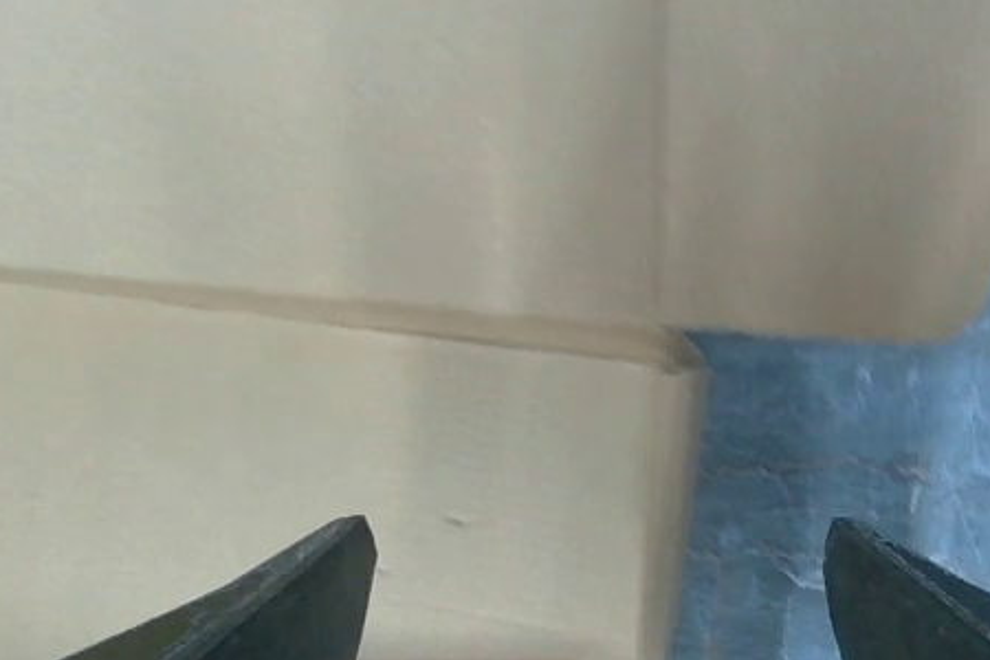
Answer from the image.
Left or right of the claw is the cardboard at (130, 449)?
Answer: Left.
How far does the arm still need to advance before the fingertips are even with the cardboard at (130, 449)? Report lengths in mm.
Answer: ~88 mm.
